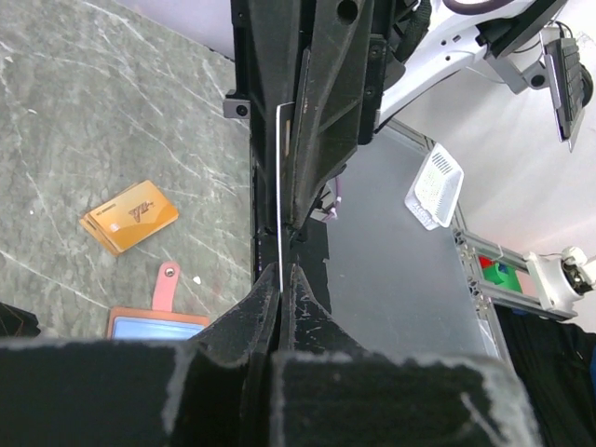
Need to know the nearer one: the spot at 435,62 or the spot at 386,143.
the spot at 435,62
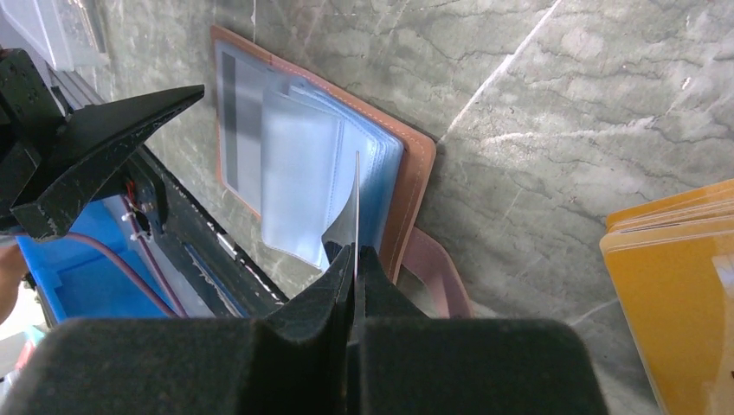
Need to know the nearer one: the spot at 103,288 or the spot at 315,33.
the spot at 315,33
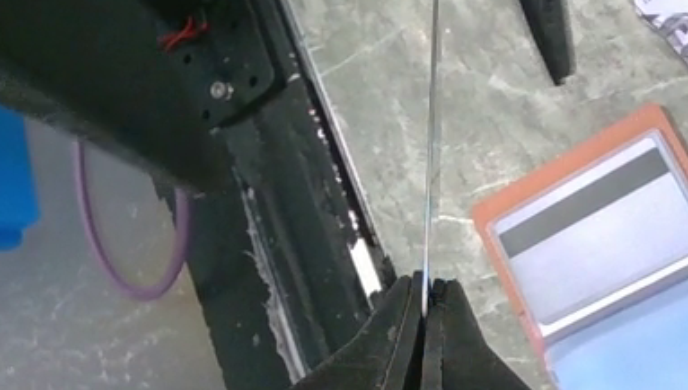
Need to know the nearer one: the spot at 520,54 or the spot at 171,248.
the spot at 520,54
